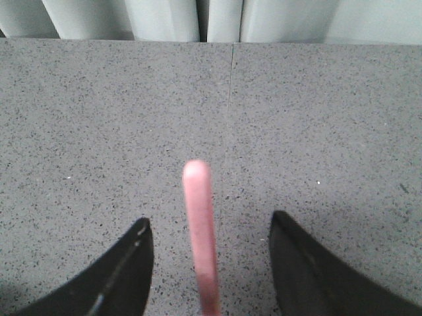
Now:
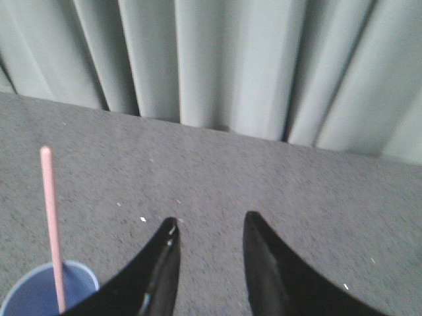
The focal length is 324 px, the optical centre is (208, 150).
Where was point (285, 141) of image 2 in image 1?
[202, 39]
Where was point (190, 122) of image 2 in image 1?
[70, 35]
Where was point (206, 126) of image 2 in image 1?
[94, 36]
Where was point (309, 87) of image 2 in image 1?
out of view
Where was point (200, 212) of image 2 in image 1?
[93, 161]
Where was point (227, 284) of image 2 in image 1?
hidden
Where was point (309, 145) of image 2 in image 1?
[232, 41]
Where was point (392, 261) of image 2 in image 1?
[342, 178]
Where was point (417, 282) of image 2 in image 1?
[373, 200]
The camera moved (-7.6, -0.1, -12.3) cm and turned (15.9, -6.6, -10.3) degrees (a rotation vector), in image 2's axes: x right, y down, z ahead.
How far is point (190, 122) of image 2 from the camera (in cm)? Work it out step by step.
In image 1: (70, 35)
Lens distortion: small
Without the rotation = (70, 35) rotated by (-15.9, 6.6, 10.3) degrees = (132, 114)
Disparity in x = 132 - 190 = -58 px
Pixels from centre = 132 - 208 = -76 px
Depth = (focal length · move right - pixels from centre · move ahead) / disparity = (324 · (-7.6) - (-76) · (-12.3)) / (-58) = (-2462.4 - 934.8) / (-58) = -3397.2 / (-58) = 58.6 cm
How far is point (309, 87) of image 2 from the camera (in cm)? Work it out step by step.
In image 1: out of view, so can't triangulate
Depth ≈ 48.2 cm
